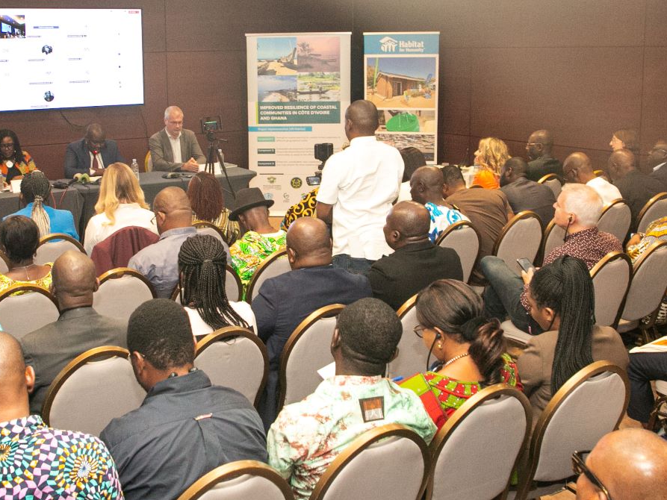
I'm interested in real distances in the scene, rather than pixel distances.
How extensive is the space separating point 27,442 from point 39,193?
3881mm

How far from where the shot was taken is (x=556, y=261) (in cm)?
307

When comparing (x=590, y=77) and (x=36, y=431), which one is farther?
(x=590, y=77)

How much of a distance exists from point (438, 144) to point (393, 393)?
27.9 feet

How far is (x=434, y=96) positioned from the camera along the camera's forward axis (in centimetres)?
1007

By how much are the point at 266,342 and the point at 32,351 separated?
109cm

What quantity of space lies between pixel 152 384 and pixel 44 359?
2.49 ft

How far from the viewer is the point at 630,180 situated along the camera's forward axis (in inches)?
265

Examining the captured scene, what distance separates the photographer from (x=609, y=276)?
4.46 m

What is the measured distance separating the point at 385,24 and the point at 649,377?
26.8 ft

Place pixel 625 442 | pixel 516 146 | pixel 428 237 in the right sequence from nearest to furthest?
pixel 625 442
pixel 428 237
pixel 516 146

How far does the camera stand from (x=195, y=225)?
16.0 feet

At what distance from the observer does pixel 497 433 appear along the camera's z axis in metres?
2.64

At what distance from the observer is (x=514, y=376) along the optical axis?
2934 millimetres

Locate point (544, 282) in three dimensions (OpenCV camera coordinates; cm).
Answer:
(78, 12, 305)

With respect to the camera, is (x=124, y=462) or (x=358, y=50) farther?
(x=358, y=50)

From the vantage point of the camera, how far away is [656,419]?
4.09 m

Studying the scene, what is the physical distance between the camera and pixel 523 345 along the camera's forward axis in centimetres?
425

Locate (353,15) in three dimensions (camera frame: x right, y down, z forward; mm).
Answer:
(285, -3391, 11448)

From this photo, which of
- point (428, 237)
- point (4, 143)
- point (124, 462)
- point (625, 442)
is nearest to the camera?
point (625, 442)

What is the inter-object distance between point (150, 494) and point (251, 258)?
249 centimetres

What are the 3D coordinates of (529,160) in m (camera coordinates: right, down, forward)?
(2.08, -0.97, 8.67)
